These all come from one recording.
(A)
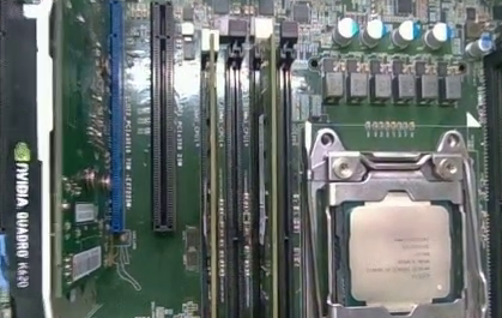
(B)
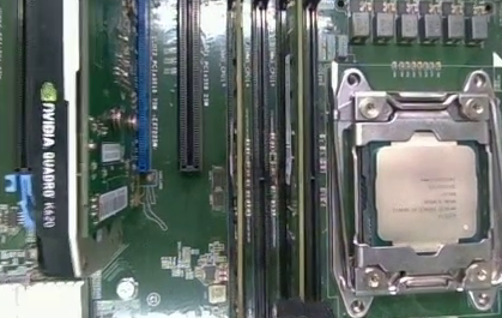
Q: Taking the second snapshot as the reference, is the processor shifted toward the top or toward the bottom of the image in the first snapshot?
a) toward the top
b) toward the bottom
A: b)
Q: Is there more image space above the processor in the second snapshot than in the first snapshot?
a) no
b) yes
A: a)
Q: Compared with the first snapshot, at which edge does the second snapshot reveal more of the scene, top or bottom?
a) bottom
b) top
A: a)
